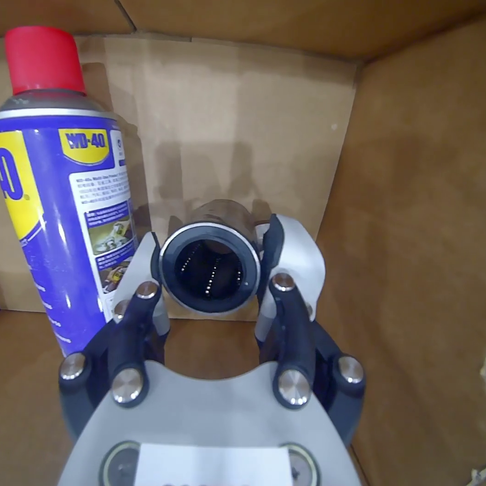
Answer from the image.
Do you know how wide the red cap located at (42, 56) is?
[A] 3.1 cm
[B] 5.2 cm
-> A
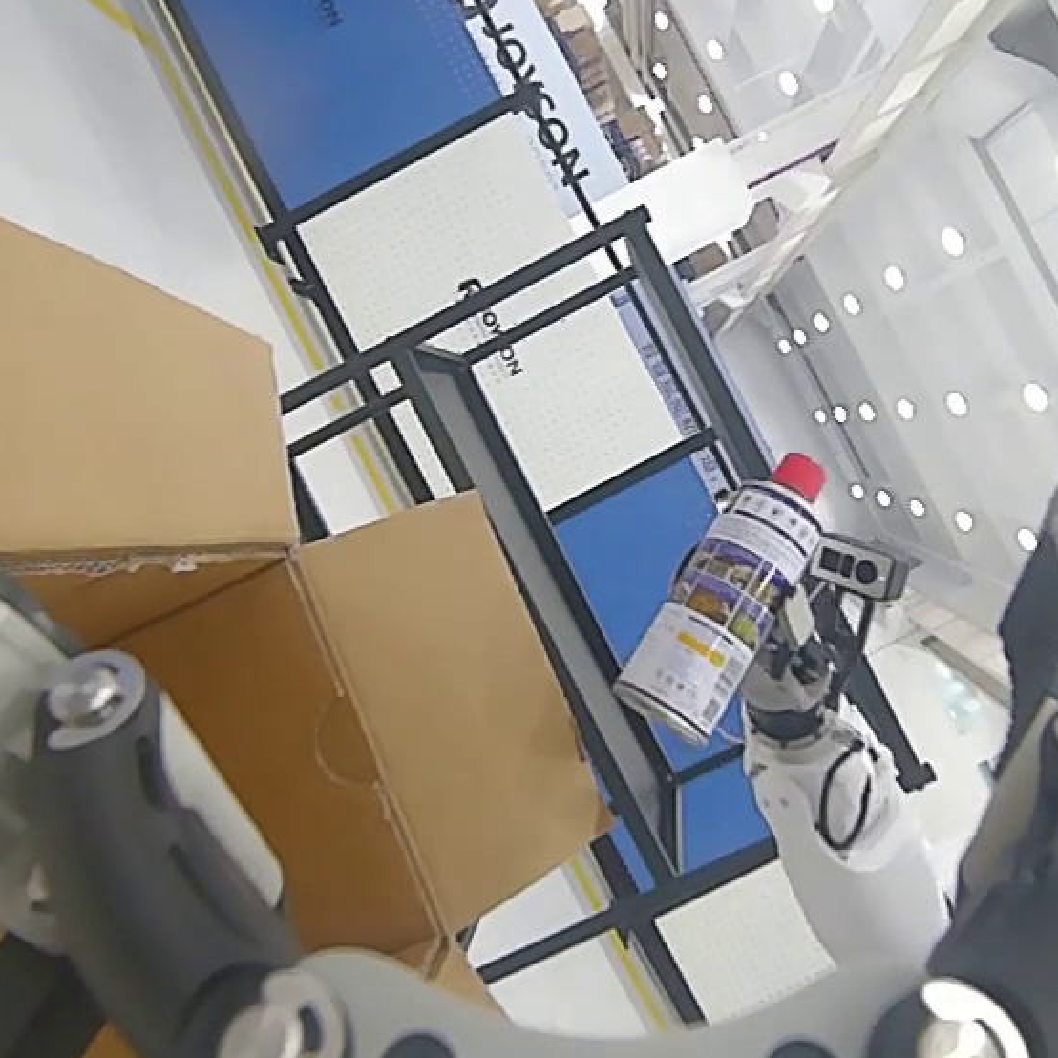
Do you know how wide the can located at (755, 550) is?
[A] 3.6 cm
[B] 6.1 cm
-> B
